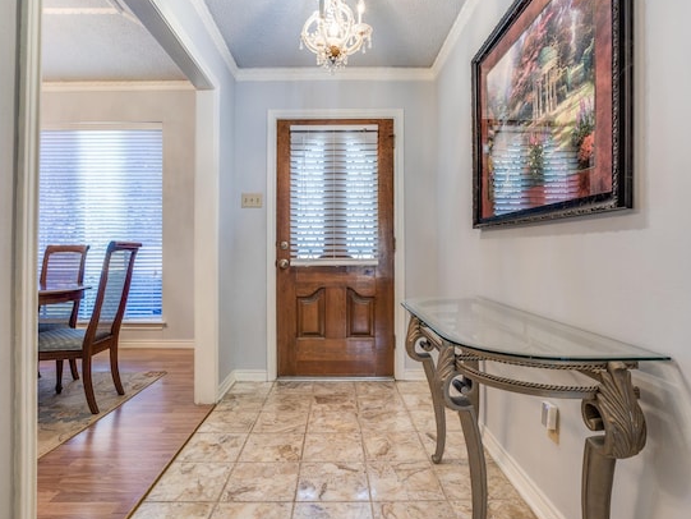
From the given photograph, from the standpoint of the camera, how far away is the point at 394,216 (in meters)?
2.81

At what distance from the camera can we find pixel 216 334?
7.88ft

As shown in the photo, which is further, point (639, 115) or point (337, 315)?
point (337, 315)

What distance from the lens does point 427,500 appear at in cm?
147

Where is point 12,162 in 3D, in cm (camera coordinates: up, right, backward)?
(24, -82, -89)

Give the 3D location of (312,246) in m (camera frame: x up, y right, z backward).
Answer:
(0.11, -0.26, -2.80)

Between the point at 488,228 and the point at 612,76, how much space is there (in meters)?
0.89

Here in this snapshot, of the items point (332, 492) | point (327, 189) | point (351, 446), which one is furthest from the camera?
point (327, 189)

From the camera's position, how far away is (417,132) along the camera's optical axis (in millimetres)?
2818

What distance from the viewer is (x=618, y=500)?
100cm

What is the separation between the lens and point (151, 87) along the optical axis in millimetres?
3503

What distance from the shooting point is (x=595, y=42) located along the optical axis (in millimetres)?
1011

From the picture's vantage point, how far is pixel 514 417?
1603 mm

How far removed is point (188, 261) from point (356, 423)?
2.38 meters

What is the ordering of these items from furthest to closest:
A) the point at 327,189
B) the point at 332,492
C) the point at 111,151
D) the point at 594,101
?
1. the point at 111,151
2. the point at 327,189
3. the point at 332,492
4. the point at 594,101

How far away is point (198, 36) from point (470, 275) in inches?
82.6

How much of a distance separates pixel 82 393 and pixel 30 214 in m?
2.21

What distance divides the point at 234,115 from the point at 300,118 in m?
0.51

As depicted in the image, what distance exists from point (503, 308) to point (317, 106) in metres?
2.09

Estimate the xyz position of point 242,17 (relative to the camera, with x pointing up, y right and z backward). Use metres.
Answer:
(1.48, -0.63, -2.17)

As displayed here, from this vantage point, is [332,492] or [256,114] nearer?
[332,492]

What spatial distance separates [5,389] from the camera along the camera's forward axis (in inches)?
34.9

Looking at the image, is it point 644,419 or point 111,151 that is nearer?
point 644,419
